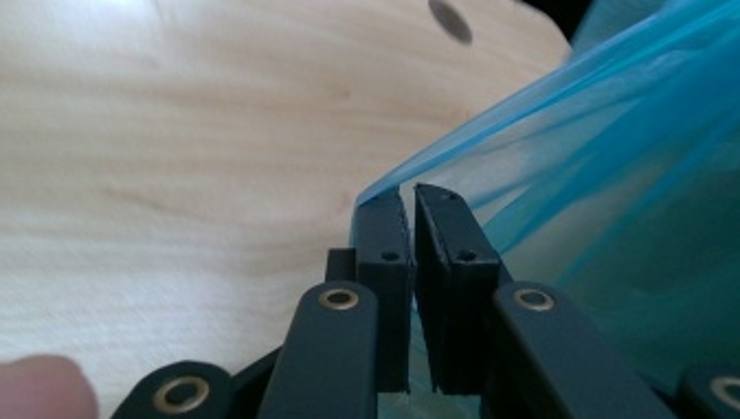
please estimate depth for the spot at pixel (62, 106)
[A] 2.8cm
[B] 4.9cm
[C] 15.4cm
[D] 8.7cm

[C]

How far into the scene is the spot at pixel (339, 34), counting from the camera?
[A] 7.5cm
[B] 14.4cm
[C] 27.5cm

[C]

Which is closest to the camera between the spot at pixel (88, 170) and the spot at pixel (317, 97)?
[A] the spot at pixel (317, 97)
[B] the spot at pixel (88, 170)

[B]

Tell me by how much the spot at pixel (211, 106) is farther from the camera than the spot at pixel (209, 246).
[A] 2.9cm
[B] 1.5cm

[A]

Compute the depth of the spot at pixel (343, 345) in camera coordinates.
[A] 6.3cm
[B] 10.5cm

[A]

